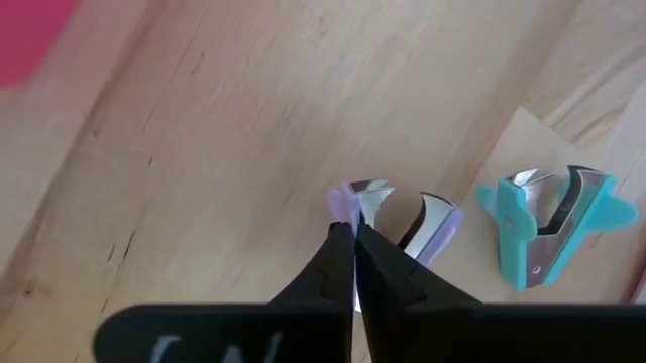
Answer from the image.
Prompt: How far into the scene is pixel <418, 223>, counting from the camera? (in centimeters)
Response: 11 centimeters

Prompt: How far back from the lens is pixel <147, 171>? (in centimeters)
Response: 10 centimeters

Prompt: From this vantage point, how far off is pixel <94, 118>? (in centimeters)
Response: 10 centimeters

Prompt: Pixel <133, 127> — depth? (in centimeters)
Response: 10 centimeters

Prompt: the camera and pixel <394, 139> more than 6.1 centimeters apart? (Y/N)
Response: Y

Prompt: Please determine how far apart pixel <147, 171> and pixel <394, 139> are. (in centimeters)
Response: 8 centimeters

